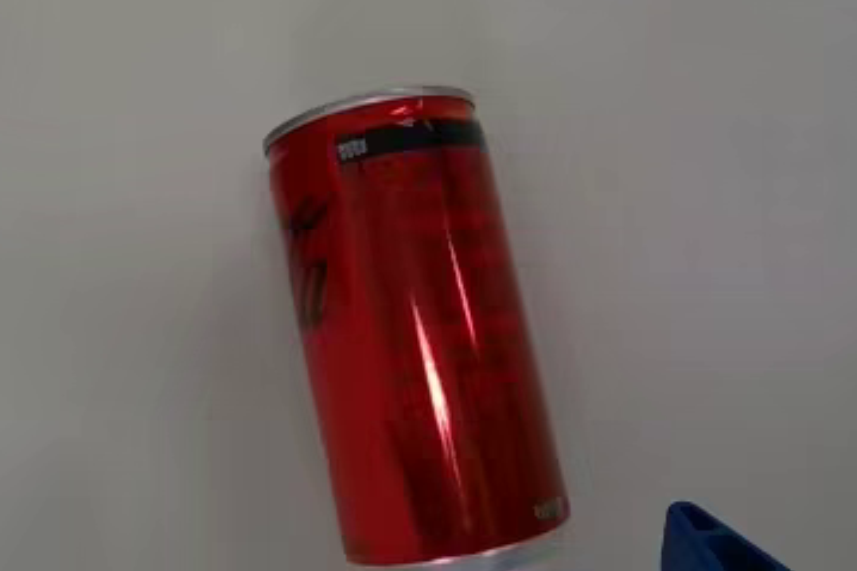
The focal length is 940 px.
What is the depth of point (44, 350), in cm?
27.6
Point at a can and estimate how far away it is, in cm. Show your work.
Location: (421, 328)
Endpoints: (366, 95), (463, 561)
Size in pixels = √((463 − 366)² + (561 − 95)²) = 476 px
Actual size ≈ 10.0 cm
Distance = focal length × actual size / size in pixels = 940 × 10.0 / 476 = 19.7 cm
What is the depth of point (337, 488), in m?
0.210
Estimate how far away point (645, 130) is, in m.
0.232
